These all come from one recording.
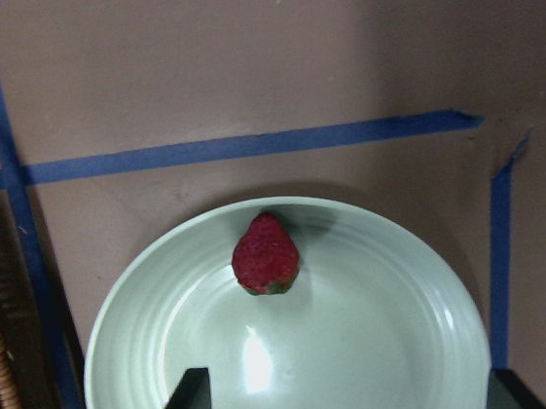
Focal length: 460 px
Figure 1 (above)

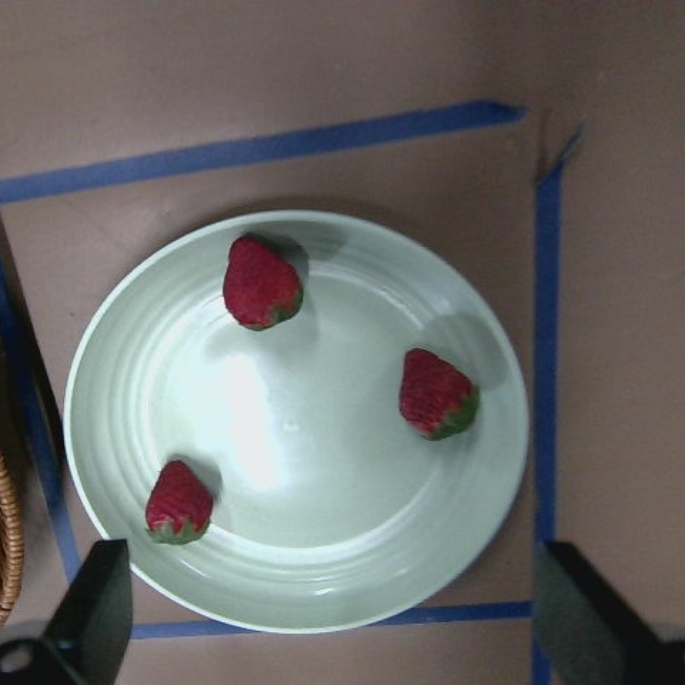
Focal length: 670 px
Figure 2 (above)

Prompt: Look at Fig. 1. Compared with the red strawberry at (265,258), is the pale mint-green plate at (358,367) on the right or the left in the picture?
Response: right

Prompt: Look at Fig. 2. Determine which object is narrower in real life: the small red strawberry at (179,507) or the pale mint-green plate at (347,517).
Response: the small red strawberry

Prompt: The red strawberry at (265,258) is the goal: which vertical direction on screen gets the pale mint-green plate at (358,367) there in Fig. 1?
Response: up

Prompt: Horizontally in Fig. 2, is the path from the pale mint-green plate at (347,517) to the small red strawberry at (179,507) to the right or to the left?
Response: left

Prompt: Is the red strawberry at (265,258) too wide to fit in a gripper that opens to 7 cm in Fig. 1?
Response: no

